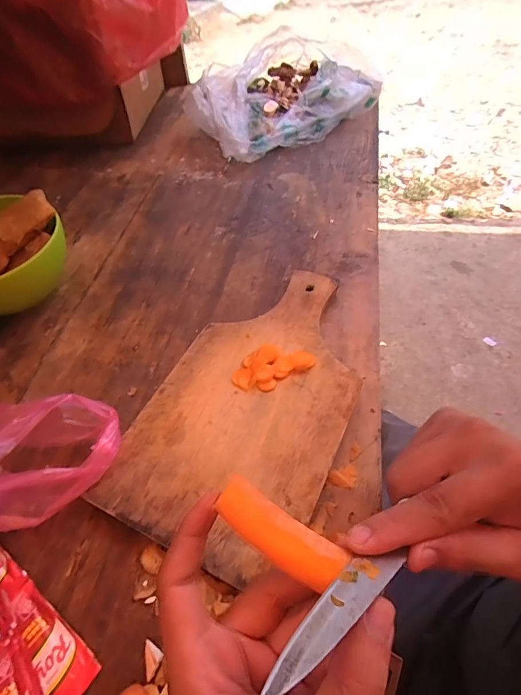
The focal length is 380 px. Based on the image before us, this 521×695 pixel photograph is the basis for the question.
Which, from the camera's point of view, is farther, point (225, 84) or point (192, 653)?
point (225, 84)

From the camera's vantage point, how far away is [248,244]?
47.5 cm

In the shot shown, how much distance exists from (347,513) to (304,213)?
1.235 ft

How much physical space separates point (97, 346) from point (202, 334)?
0.112m

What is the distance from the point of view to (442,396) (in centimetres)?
120.5

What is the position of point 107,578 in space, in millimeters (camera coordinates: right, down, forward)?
(-108, 163, 268)

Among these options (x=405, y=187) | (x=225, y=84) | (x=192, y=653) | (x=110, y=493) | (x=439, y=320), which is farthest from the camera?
(x=405, y=187)

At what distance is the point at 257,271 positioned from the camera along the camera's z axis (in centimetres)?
44.6

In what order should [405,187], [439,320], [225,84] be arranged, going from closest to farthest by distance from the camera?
[225,84], [439,320], [405,187]

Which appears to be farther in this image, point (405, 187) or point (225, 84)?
point (405, 187)

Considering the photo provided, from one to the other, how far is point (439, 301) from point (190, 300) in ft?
4.132

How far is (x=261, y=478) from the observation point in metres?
0.292

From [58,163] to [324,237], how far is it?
17.17 inches

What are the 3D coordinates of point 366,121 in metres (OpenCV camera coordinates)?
(0.178, -0.379, 0.635)

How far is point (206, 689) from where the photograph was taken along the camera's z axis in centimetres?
15.8

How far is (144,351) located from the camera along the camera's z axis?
1.257 feet

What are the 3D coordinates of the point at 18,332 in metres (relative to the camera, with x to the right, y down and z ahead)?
(-0.256, -0.015, 0.401)

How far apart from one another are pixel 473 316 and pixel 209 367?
1313 millimetres

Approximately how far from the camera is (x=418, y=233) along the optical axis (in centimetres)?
166.5

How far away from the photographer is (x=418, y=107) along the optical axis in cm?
224.1

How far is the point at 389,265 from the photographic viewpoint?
1573 mm

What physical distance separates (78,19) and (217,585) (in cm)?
63.2
